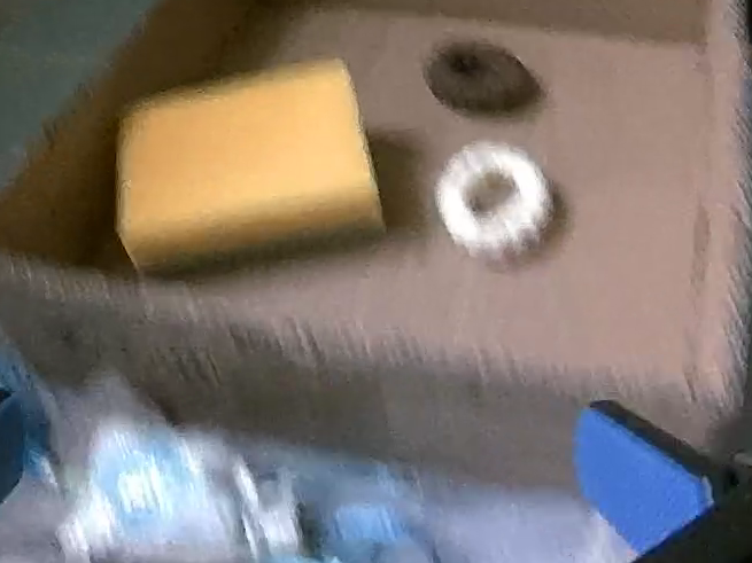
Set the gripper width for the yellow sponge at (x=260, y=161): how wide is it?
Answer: 10 cm
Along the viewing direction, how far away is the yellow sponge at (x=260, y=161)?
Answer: 33 cm
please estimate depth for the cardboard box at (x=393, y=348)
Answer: 23 cm
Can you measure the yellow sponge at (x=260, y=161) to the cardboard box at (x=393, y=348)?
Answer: 12 cm
